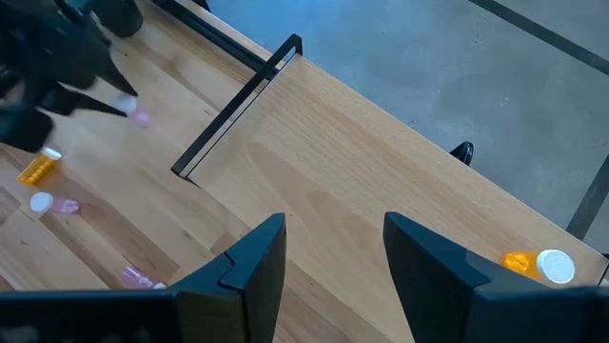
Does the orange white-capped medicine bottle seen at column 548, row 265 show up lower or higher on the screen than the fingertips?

lower

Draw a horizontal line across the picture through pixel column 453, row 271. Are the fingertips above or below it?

above

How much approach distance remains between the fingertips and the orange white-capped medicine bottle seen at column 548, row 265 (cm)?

11

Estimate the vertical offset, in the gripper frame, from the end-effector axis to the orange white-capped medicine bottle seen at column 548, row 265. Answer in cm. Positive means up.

-10

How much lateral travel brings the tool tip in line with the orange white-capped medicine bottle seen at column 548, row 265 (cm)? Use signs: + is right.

+18

